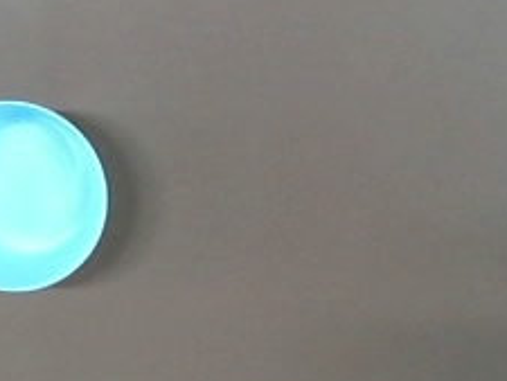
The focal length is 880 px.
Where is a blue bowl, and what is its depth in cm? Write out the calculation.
Position in the image: (12, 199)
Opposite edges: (11, 102), (11, 291)
Apparent size = 291 - 102 = 189 px
Real size ≈ 11.9 cm
Depth = focal length * real size / apparent size = 880 * 11.9 / 189 = 55.4 cm
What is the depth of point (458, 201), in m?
0.55
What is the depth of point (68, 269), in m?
0.54
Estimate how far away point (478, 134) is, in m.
0.55
